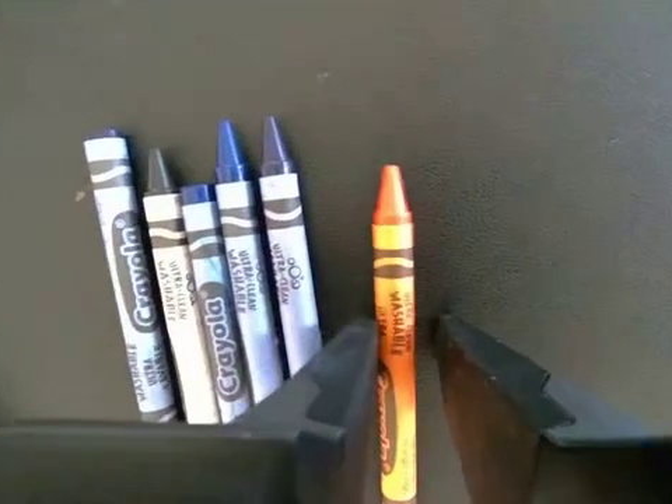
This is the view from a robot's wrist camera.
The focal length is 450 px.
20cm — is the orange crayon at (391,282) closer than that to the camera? yes
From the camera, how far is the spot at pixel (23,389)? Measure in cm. 10.5cm
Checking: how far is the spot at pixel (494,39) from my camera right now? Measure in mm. 81mm
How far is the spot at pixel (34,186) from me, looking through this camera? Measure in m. 0.097m
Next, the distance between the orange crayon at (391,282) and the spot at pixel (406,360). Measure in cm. 1.7cm
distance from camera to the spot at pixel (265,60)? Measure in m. 0.087m
